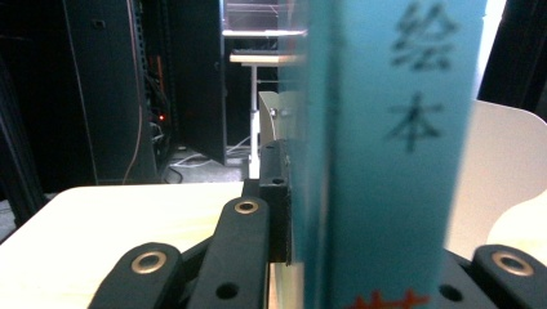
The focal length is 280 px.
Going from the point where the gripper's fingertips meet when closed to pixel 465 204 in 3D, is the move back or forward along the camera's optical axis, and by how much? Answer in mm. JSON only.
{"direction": "forward", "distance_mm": 168}

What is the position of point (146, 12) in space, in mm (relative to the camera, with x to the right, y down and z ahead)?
(-782, -880, 1710)

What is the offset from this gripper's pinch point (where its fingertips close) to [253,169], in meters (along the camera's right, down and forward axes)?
(-0.143, 0.087, 1.744)

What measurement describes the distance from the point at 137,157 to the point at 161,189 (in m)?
1.025

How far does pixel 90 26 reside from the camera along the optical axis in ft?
3.596

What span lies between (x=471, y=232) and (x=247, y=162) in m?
1.797

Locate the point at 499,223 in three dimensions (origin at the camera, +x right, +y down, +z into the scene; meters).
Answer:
(0.201, 0.061, 0.246)

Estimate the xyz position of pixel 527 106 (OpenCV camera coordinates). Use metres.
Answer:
(1.039, -0.201, 1.141)

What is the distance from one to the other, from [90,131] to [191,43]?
2.484ft

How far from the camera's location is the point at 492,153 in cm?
25.1

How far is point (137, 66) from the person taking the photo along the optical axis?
1.183m

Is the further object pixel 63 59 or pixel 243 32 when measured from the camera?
pixel 243 32

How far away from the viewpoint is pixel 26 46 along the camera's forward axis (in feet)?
3.446

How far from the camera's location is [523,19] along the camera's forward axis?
1073 mm

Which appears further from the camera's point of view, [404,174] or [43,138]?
[43,138]

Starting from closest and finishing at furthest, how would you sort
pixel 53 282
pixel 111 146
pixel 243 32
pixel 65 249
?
pixel 53 282, pixel 65 249, pixel 111 146, pixel 243 32

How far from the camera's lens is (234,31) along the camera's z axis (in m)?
1.596

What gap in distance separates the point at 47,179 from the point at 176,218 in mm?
1235

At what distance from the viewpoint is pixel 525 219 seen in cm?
22.6

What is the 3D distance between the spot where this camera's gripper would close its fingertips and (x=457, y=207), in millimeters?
260

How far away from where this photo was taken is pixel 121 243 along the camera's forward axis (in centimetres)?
31.7

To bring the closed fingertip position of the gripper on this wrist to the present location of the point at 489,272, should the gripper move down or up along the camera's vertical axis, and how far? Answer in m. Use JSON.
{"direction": "down", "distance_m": 0.017}

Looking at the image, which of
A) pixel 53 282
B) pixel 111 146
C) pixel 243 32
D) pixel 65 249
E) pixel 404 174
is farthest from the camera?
pixel 243 32

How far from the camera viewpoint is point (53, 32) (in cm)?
107.1

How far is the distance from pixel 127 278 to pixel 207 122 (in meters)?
1.720

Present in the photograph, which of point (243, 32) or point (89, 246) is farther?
point (243, 32)

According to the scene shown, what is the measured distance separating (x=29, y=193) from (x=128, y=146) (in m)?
0.397
